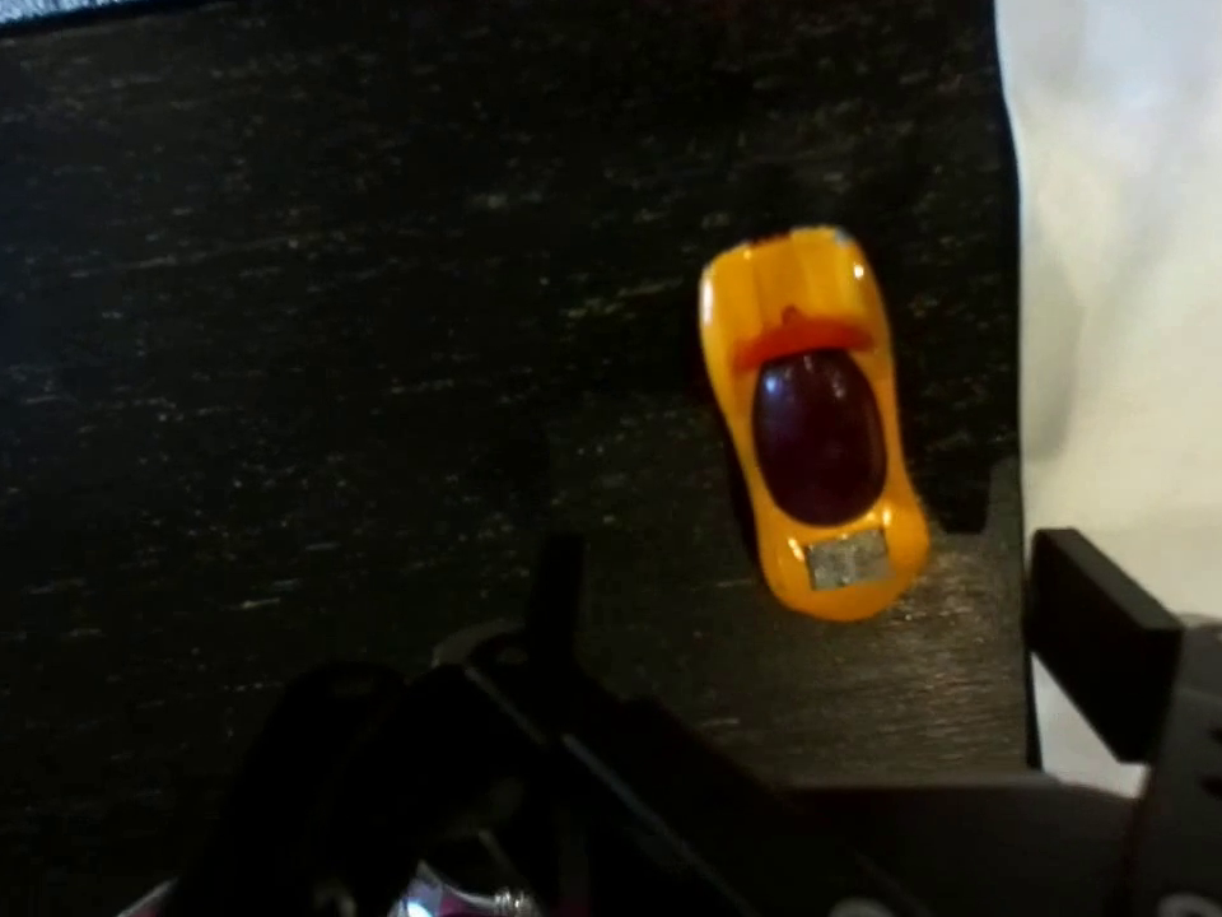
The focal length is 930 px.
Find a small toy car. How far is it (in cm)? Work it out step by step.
Position in the image: (817, 437)
Endpoints: (769, 238), (864, 616)
Size in pixels = √((864 - 769)² + (616 - 238)²) = 390 px
Real size ≈ 7.0 cm
Distance = focal length · real size / size in pixels = 930 · 7.0 / 390 = 16.7 cm
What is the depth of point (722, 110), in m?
0.160
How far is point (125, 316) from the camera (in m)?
0.173
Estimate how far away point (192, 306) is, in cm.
17.2
